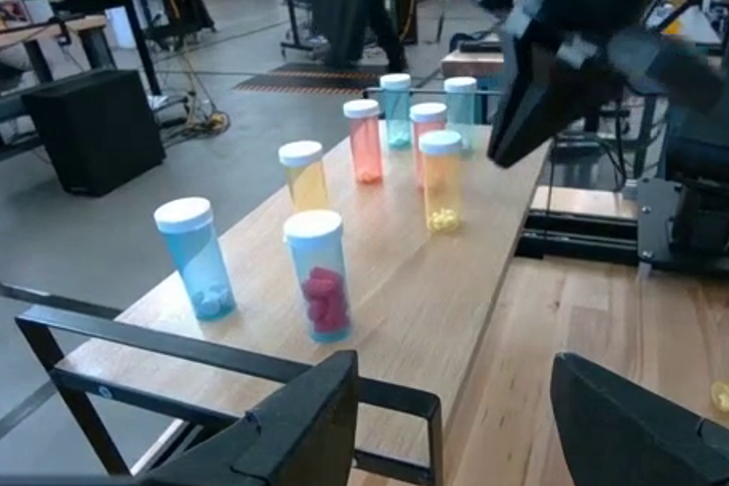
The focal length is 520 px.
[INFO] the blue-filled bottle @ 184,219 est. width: 23 millimetres
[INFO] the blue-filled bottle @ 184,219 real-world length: 63 millimetres
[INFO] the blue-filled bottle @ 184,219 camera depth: 243 millimetres
